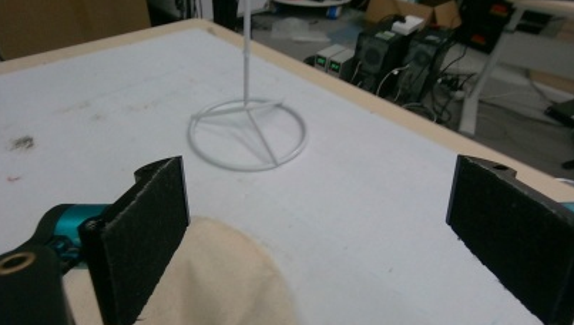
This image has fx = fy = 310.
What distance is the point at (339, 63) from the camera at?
1.697 m
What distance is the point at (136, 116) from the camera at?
0.366 m
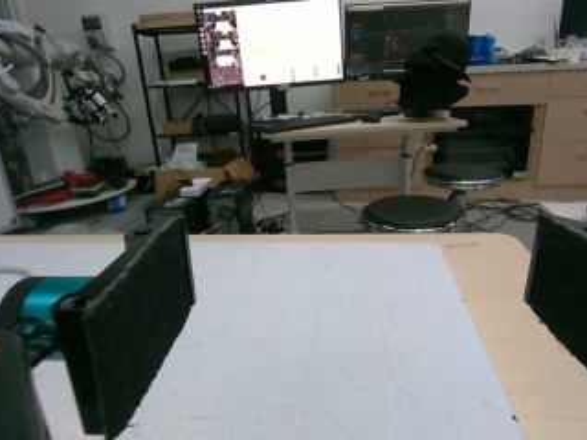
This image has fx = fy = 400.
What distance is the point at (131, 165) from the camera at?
3.542 m
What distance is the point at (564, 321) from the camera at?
0.084 m
